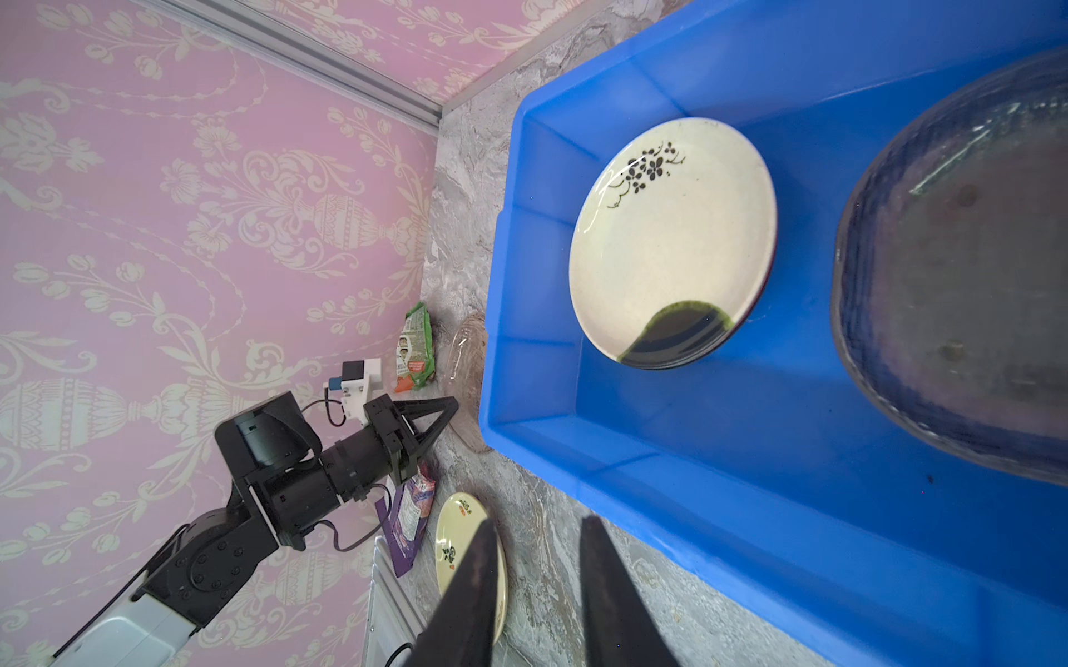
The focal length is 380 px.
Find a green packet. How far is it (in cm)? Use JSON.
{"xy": [413, 341], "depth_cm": 57.9}
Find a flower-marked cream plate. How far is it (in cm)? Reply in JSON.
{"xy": [673, 242], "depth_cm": 25.2}
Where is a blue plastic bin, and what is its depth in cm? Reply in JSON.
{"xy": [899, 552], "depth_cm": 17.3}
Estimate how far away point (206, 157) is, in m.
0.50
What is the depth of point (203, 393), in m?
0.52
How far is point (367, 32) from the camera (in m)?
0.51
